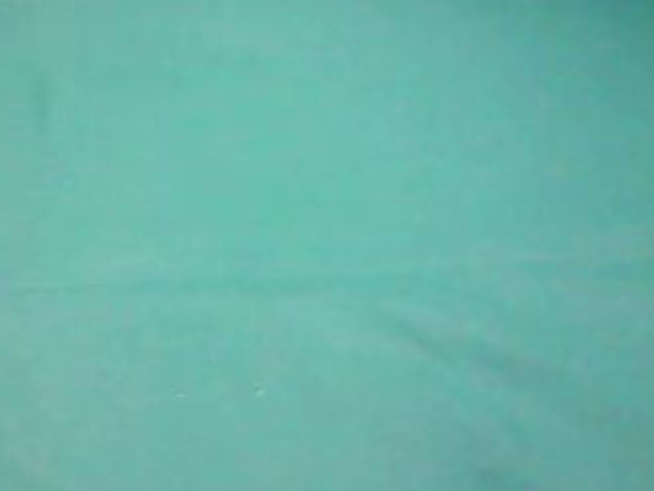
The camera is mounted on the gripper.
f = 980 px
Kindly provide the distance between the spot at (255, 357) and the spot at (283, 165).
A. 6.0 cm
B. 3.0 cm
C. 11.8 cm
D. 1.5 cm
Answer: C.
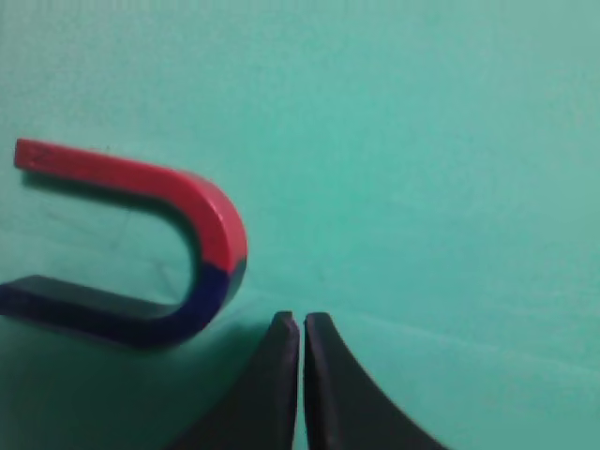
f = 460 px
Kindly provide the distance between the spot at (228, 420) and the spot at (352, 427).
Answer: 1.9 cm
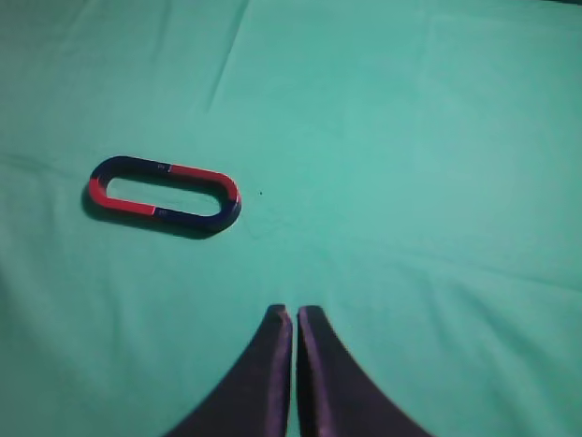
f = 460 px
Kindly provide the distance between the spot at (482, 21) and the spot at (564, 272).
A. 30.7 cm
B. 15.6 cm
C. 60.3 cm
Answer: A.
